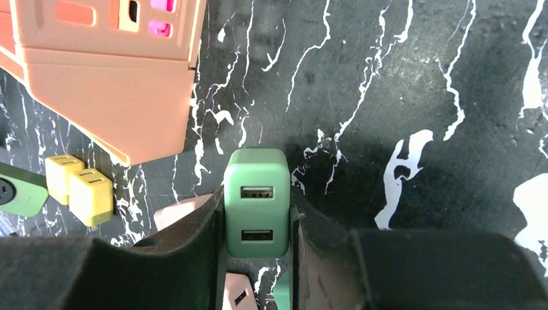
Range to the green two-port USB plug @ column 256, row 201?
4.5 inches

camera to the surface at column 91, row 117 distance pls
5.5 inches

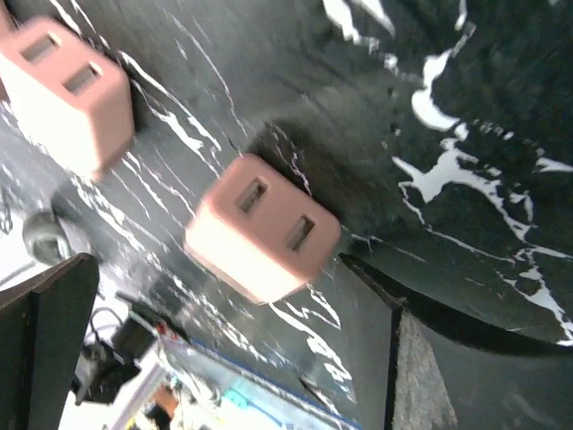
Range to the surface at column 49, row 85?
5.0 inches

camera to the pink plug @ column 263, row 227 distance pls
4.9 inches

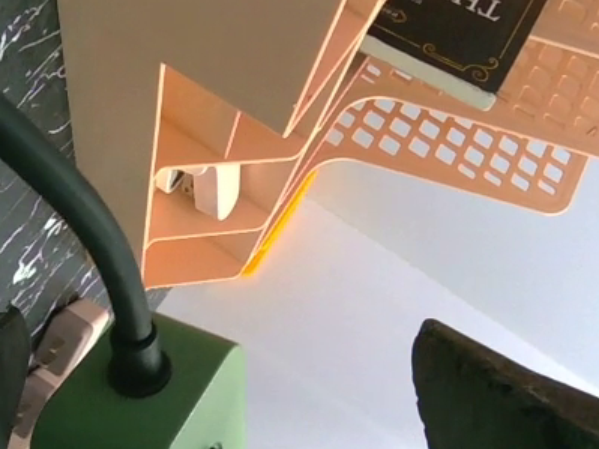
Range to the surface at column 216, row 125?
10.7 inches

camera to the surface at column 171, row 364 distance pls
4.7 inches

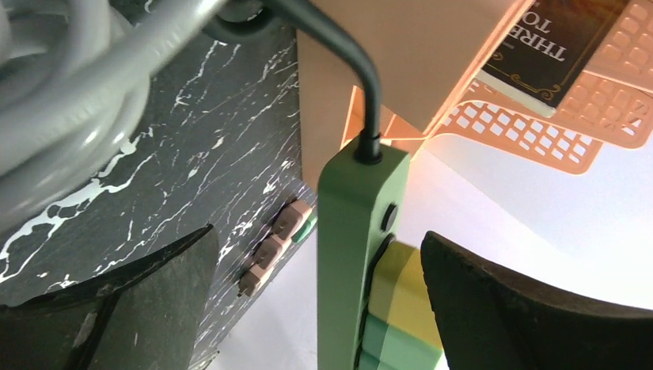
Range to the surface at column 161, row 235?
8.3 inches

camera to the strip @ column 352, row 257 distance pls
6.4 inches

